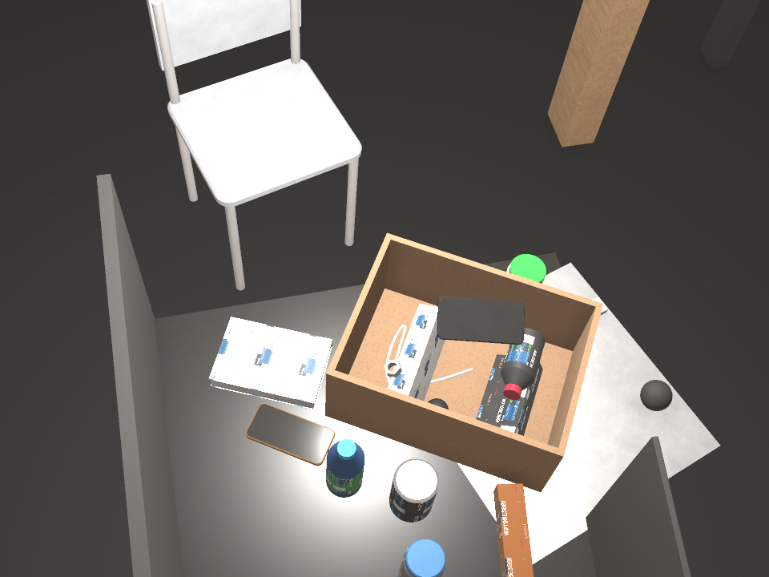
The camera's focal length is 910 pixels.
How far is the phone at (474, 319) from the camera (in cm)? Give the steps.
True size ≈ 15.4 cm
Edge pixels: (437, 317), (524, 323)
Size in pixels = √((524 − 437)² + (323 − 317)²) = 87 px
Depth = focal length × true size ÷ size in pixels = 910 × 15.4 ÷ 87 = 161.1 cm
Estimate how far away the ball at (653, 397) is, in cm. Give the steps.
True size ≈ 5.4 cm
Edge pixels: (645, 406), (667, 384)
Size in pixels = √((667 − 645)² + (406 − 384)²) = 31 px
Depth = focal length × true size ÷ size in pixels = 910 × 5.4 ÷ 31 = 158.5 cm
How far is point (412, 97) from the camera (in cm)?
328.9
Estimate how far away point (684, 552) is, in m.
1.080
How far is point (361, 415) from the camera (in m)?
1.565
